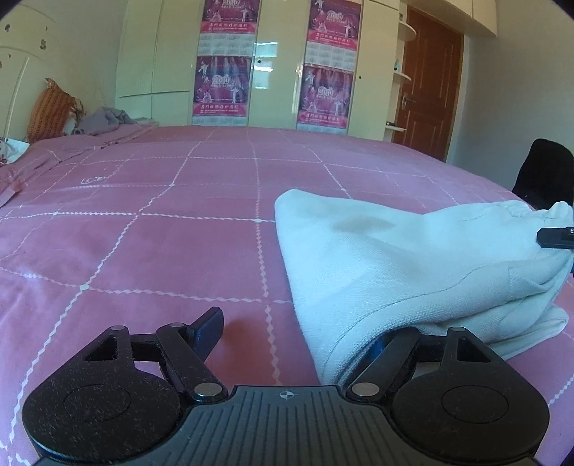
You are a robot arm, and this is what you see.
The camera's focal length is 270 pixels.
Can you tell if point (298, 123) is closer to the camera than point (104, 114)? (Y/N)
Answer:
N
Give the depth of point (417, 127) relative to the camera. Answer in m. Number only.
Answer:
2.5
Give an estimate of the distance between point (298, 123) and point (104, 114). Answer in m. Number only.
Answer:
1.4
